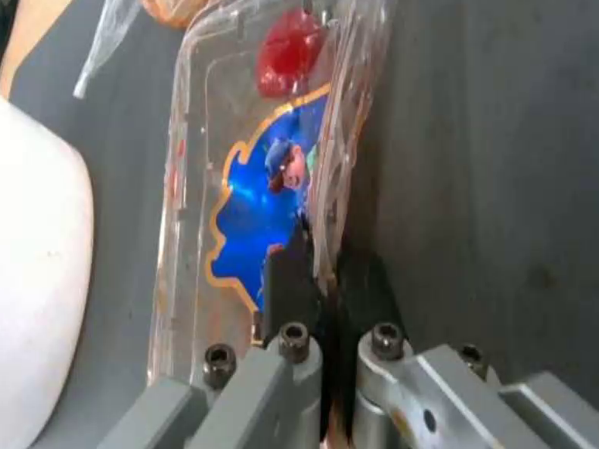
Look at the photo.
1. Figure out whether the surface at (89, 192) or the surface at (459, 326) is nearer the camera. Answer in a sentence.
Looking at the surface at (459, 326) and the surface at (89, 192), the camera sits closer to the surface at (459, 326).
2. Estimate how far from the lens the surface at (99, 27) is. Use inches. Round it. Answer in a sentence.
Looking through the camera, the surface at (99, 27) is about 13 inches away.
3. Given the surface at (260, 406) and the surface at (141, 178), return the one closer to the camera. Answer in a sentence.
Weighing the surface at (260, 406) against the surface at (141, 178) for camera distance, the nearer is the surface at (260, 406).
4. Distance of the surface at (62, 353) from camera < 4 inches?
No.
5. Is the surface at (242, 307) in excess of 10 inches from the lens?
No.
